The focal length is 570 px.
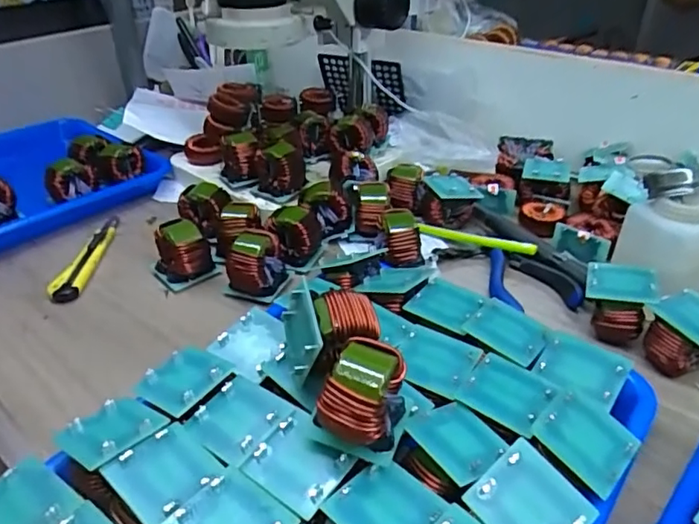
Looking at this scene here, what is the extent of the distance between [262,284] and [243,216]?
83mm

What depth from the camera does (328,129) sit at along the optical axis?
25.15 inches

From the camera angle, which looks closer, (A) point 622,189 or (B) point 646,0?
(A) point 622,189

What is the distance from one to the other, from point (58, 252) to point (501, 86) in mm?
528

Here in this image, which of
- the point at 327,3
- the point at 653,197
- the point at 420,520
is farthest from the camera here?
the point at 327,3

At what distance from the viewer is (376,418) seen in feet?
0.864

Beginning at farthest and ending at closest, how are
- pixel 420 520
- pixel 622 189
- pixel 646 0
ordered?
pixel 646 0, pixel 622 189, pixel 420 520

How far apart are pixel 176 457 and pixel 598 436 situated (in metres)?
0.218

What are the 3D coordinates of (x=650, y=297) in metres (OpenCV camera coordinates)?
(0.213, 0.025, 0.399)

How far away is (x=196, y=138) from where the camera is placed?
64.8 cm

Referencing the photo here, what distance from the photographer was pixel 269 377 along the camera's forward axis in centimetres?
33.8

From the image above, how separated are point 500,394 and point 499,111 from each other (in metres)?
0.474

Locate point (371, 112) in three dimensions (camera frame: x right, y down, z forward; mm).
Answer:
(25, -172, 652)

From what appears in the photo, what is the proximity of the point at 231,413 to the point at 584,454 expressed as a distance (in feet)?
0.619

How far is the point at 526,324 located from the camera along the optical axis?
1.213 feet

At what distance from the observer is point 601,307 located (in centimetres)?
41.1

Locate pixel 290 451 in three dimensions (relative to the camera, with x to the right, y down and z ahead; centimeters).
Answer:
(-3.0, 9.8, 29.4)

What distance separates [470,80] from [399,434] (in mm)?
517

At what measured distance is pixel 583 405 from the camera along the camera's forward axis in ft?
1.001

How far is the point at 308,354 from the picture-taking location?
0.304 meters

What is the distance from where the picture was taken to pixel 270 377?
33.8 centimetres

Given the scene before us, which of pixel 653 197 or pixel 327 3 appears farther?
pixel 327 3

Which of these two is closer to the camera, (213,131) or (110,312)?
(110,312)
